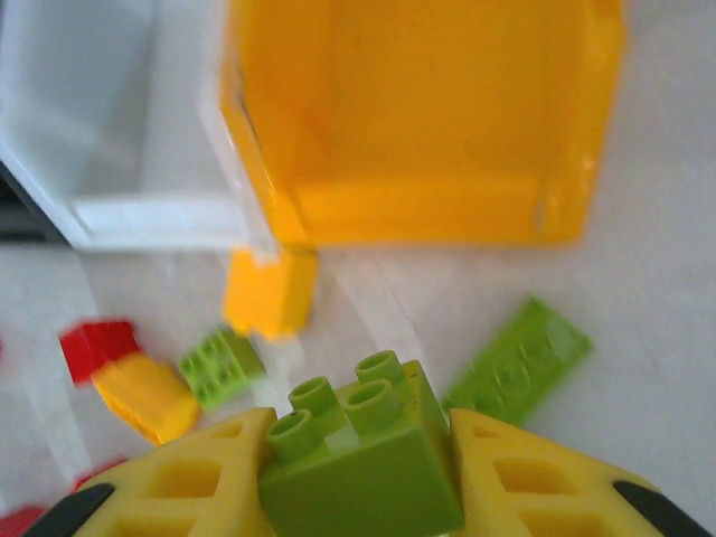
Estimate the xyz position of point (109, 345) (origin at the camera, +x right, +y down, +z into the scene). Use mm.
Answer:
(-135, 42, 242)

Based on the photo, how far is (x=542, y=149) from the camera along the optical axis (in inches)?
7.53

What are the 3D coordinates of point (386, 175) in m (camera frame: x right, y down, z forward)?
(0.016, -0.046, 0.211)

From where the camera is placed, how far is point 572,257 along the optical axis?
0.621 ft

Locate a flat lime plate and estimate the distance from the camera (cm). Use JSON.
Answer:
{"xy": [517, 358], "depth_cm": 18.2}

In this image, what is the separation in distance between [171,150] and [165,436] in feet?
0.525

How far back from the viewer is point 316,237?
0.606ft

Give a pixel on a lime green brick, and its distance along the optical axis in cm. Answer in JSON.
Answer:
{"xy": [364, 458], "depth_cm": 6.4}

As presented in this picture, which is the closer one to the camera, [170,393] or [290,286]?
[290,286]

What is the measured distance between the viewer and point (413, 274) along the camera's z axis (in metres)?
0.211

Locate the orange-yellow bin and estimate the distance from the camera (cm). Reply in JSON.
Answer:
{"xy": [415, 207], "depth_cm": 17.2}

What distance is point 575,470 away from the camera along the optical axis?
65 mm

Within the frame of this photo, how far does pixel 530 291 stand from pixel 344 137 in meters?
0.115

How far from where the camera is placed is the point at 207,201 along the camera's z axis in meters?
0.197

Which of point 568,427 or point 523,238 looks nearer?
point 523,238

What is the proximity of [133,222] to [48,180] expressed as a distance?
0.041 metres

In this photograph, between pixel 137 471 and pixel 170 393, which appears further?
pixel 170 393

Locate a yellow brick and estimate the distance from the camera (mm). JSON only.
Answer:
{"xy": [269, 291], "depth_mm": 200}

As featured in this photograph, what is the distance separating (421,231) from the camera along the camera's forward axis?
0.173 m

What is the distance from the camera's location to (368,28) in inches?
8.61

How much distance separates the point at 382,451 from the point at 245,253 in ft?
0.500
